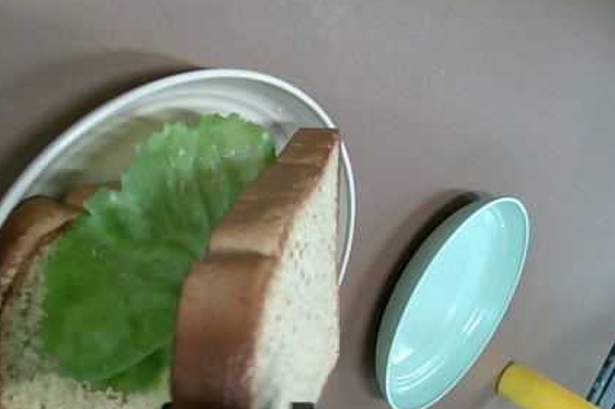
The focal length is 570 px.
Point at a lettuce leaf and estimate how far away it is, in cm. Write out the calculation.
Position in the image: (118, 267)
Edge pixels: (76, 377), (210, 117)
Span in pixels = sqrt((210 - 76)^2 + (377 - 117)^2) = 292 px
Actual span ≈ 10.4 cm
Distance from the camera = focal length * actual span / span in pixels = 570 * 10.4 / 292 = 20.3 cm
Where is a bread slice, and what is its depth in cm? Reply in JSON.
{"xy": [258, 331], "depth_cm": 11.7}
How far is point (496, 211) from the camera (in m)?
0.461
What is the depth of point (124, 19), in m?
0.208
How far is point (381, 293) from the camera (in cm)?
41.8
